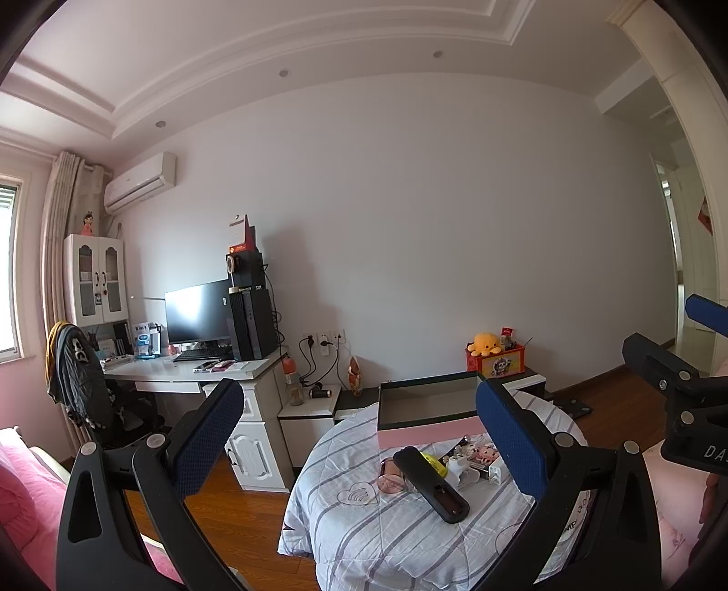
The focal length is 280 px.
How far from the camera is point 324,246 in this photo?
1.657 meters

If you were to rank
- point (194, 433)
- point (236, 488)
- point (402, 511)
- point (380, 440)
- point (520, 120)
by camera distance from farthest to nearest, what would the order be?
1. point (520, 120)
2. point (236, 488)
3. point (380, 440)
4. point (402, 511)
5. point (194, 433)

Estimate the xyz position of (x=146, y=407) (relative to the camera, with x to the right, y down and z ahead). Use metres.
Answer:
(-1.354, 0.691, 1.325)

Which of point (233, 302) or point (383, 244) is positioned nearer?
point (233, 302)

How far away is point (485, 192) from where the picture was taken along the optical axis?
62.55 inches

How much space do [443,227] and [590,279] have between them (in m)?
1.252

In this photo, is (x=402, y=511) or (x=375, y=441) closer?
(x=402, y=511)

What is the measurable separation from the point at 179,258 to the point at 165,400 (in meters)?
1.169

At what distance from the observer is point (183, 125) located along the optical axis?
1.647m

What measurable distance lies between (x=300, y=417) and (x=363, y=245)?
3.360 feet

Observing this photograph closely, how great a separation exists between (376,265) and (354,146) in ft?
2.636

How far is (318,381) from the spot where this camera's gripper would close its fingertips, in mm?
1625

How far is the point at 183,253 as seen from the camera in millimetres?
1730

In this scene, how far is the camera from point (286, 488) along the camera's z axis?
3.910 feet

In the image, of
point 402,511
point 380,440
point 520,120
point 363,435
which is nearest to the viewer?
point 402,511

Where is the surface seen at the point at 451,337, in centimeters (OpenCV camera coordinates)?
(56.9, 23.1, 162.8)

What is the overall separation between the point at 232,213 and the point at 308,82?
1.136 meters

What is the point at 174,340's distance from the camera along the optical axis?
1.587m

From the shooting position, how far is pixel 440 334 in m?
1.631

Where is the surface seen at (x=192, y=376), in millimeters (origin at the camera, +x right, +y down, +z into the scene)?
(-830, 385, 1196)

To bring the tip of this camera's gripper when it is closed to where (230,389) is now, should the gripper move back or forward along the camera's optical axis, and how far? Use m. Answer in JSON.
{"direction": "back", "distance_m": 0.033}

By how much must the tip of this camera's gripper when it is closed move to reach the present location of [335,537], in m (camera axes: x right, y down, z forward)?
(-0.032, 0.304, 0.160)

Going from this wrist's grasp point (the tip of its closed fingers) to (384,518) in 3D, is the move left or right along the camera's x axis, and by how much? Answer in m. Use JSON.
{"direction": "right", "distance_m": 0.038}

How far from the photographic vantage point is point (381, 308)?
1.647m

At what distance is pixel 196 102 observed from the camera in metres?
1.425

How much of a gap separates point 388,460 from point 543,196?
6.433 feet
